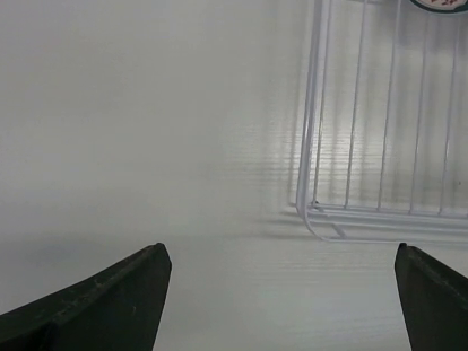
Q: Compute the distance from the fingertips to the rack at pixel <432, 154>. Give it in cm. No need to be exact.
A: roughly 31 cm
